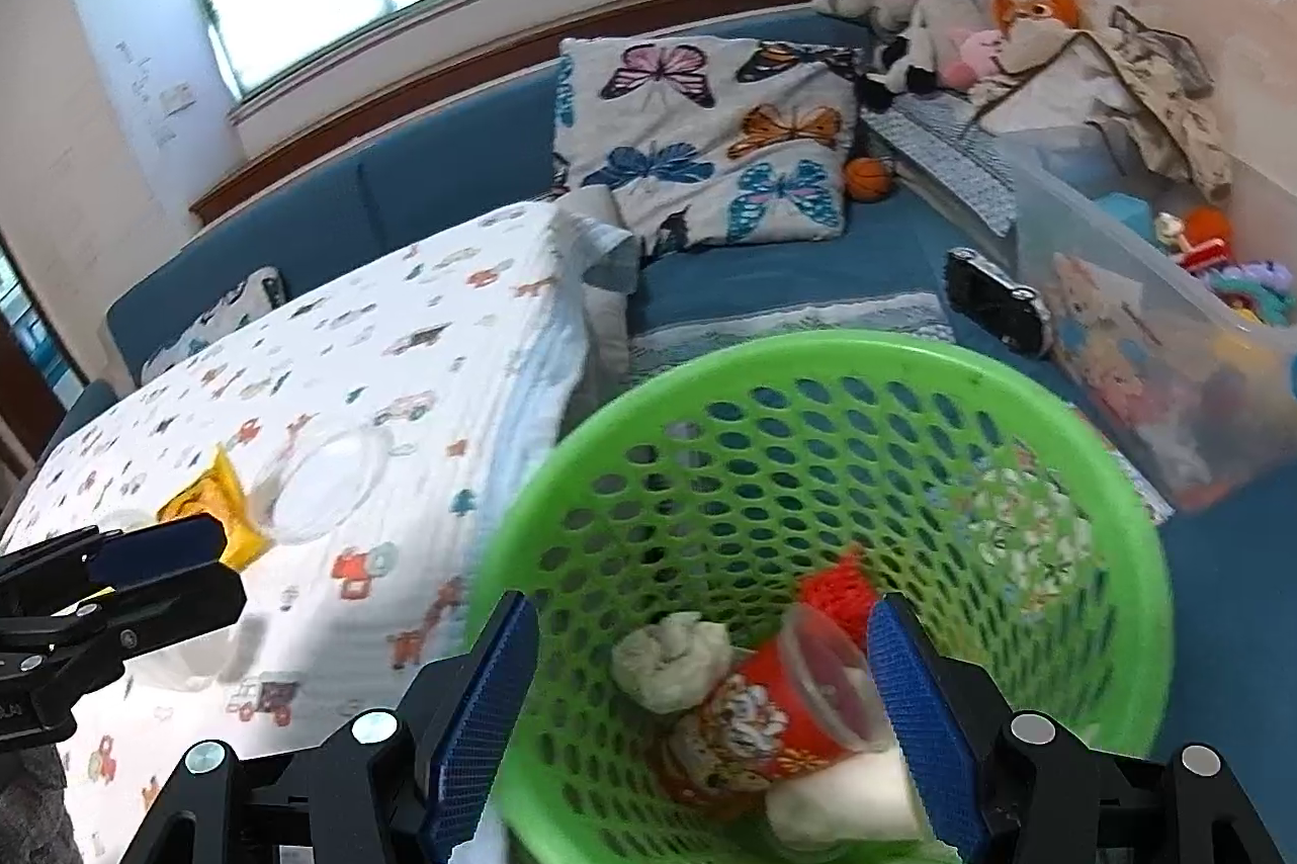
Prompt: closer to camera: the butterfly pillow or the white cup seen at (x=845, y=798)?
Response: Of the butterfly pillow and the white cup seen at (x=845, y=798), the lower depth value goes to the white cup.

Prompt: closer to camera: the green basket or the red cup seen at (x=779, y=717)?
Response: Of the green basket and the red cup seen at (x=779, y=717), the lower depth value goes to the green basket.

Prompt: Edge to edge, how wide is the crumpled tissue in mm?
Response: The width across the crumpled tissue works out to 61 mm.

Prompt: how far away is the crumpled tissue from the camera in this shot
Answer in mm.
Response: The image puts the crumpled tissue at a depth of 292 mm.

